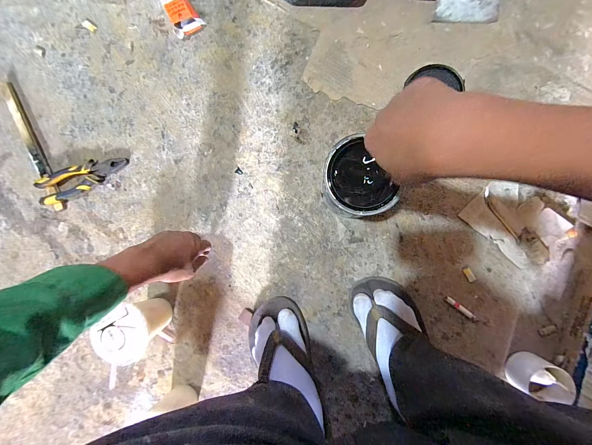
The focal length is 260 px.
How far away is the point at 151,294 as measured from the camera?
51.2cm

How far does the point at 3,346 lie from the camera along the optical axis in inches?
7.55

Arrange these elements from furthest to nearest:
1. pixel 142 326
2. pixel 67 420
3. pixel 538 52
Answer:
pixel 67 420
pixel 538 52
pixel 142 326

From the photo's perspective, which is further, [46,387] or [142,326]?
[46,387]

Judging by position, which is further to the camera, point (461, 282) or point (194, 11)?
point (194, 11)

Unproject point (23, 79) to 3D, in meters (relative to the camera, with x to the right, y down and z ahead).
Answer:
(-0.567, -0.297, 0.549)

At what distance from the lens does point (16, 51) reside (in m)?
0.55

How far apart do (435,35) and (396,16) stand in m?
0.08

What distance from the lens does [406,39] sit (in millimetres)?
472

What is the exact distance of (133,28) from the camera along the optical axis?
1.732 feet

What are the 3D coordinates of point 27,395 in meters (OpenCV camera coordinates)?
(-0.510, 0.328, 0.508)

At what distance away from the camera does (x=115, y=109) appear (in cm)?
52.9

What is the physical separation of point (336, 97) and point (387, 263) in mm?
315

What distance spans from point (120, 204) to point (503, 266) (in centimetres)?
71.1

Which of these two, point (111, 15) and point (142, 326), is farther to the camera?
point (111, 15)

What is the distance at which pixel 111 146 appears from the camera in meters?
0.53

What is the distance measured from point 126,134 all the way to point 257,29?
326mm

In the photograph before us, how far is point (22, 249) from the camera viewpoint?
0.53 metres

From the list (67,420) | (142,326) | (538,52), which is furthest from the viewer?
(67,420)

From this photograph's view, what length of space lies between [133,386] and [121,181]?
0.39m

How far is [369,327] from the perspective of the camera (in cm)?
42.7

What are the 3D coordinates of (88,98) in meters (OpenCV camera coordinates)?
(-0.420, -0.252, 0.535)

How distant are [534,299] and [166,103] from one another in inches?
29.54
